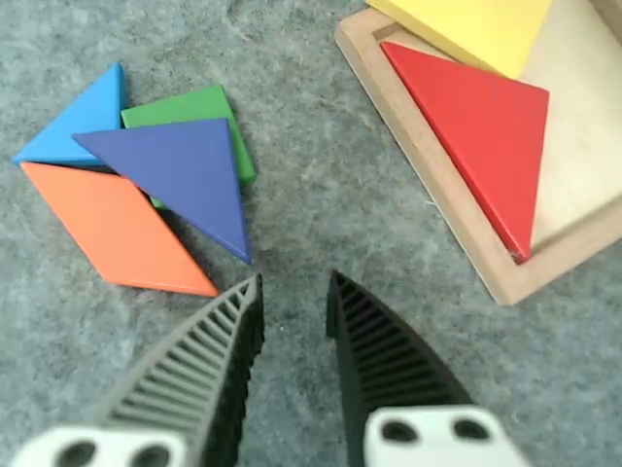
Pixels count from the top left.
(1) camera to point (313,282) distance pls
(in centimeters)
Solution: 14.2 cm.
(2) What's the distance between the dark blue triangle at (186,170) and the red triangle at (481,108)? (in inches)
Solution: 4.0 in.
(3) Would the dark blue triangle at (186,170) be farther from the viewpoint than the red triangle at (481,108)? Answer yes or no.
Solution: No.
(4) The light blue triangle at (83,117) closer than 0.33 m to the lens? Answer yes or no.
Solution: Yes.
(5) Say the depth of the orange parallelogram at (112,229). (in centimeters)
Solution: 13.3 cm.
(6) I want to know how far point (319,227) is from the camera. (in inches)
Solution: 5.7 in.
